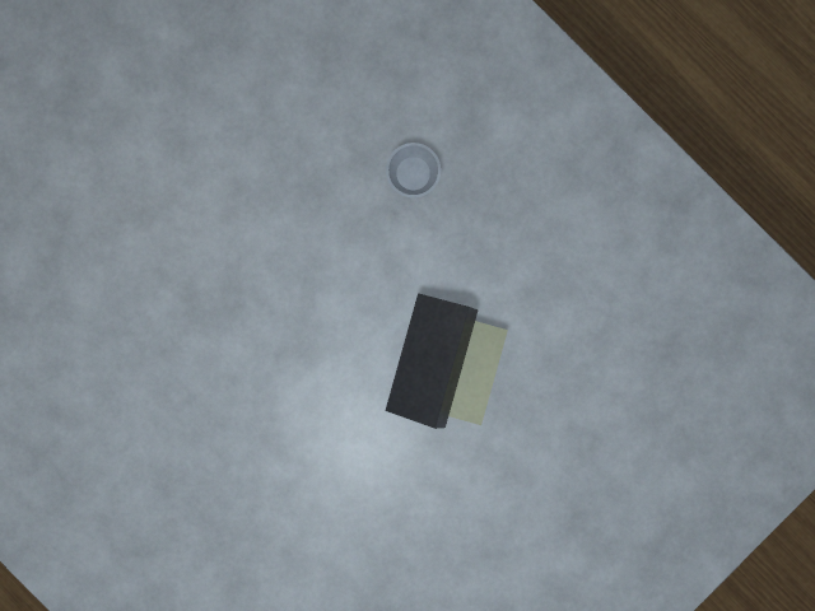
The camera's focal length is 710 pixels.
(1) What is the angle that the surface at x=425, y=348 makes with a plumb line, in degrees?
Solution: 64
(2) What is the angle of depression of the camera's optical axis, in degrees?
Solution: 90
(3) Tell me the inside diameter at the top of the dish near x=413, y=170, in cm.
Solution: 7
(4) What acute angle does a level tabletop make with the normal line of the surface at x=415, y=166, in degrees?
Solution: 89
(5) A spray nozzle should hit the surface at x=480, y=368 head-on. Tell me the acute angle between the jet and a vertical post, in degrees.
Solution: 0
